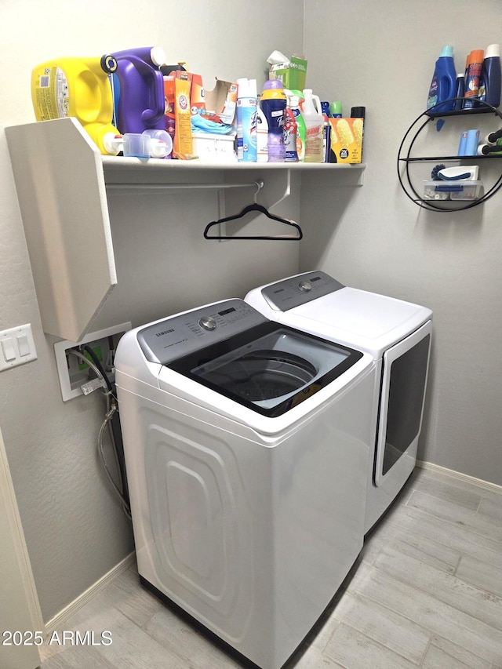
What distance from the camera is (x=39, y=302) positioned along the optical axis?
4.55 feet

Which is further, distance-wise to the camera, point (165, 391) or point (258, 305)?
point (258, 305)

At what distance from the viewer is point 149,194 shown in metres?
1.68

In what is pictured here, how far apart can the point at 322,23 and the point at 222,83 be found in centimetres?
97

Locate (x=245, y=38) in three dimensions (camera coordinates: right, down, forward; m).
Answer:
(-0.02, -1.27, 1.95)

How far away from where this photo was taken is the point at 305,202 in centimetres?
251

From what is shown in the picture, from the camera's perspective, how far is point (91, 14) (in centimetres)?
139

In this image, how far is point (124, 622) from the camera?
1.68 m

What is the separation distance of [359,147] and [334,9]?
0.67 meters

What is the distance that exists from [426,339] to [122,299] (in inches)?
52.1

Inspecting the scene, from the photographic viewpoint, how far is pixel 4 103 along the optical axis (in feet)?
4.00

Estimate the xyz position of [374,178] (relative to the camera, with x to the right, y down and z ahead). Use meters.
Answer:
(0.61, -0.77, 2.24)

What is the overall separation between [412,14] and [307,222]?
1.03 m

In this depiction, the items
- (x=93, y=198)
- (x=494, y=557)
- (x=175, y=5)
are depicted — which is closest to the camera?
(x=93, y=198)

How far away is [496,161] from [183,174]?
131 centimetres

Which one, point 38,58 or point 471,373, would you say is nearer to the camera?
point 38,58

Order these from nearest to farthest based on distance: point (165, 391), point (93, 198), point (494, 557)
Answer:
point (93, 198) → point (165, 391) → point (494, 557)

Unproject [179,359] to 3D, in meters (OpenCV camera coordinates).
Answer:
(-0.23, 0.08, 1.46)

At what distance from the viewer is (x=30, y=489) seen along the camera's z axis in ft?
4.88

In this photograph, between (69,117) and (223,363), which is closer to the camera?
(69,117)

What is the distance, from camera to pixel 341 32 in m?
2.15

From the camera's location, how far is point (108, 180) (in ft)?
5.12

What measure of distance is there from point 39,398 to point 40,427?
0.10 m
